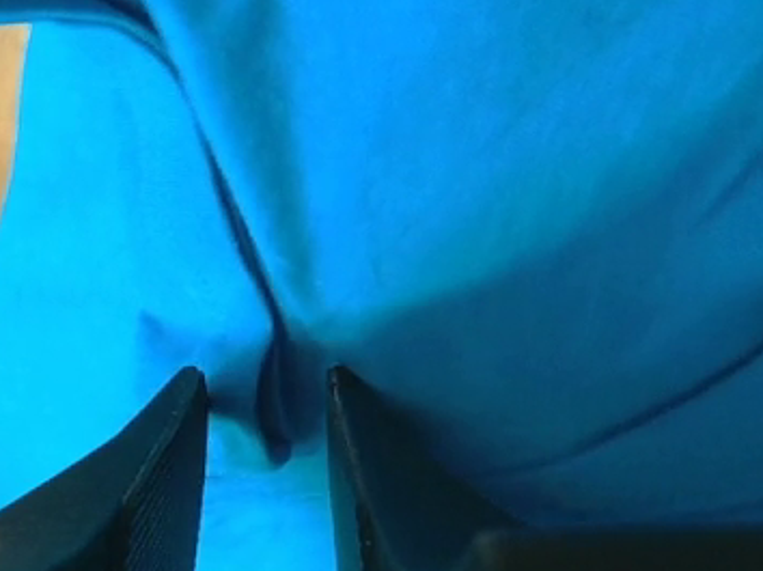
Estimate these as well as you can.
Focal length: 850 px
Right now, the teal-blue t-shirt seen at (572, 78) is 7.7 centimetres from the gripper tips.
